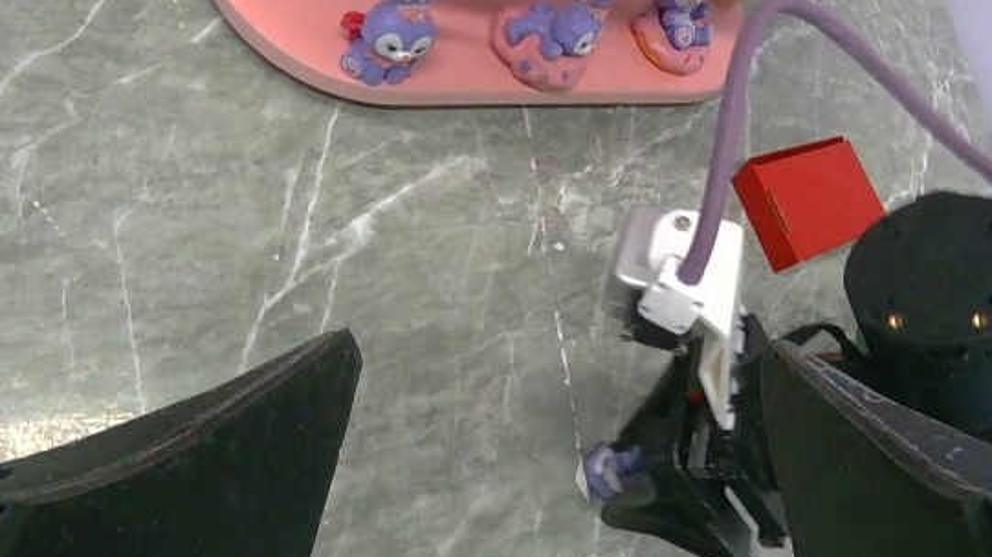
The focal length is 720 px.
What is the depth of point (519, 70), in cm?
43.0
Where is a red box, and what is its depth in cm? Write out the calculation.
Position in the image: (809, 196)
Edges: (787, 149), (832, 249)
Apparent size = sqrt((832 - 787)^2 + (249 - 149)^2) = 110 px
True size ≈ 8.5 cm
Distance = focal length * true size / apparent size = 720 * 8.5 / 110 = 55.6 cm
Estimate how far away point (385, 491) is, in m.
0.347
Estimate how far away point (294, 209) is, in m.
0.373
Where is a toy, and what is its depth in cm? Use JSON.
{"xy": [393, 35], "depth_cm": 35.1}
